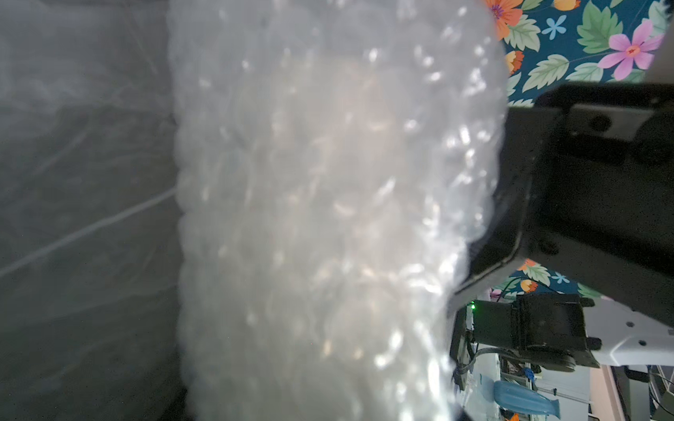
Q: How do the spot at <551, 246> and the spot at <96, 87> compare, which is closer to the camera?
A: The spot at <96, 87> sits closer.
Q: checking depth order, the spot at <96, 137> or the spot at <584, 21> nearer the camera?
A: The closer one is the spot at <96, 137>.
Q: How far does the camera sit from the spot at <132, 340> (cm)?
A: Maybe 7.0 centimetres.
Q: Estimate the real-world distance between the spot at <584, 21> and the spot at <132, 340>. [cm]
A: I get 69.7 centimetres.
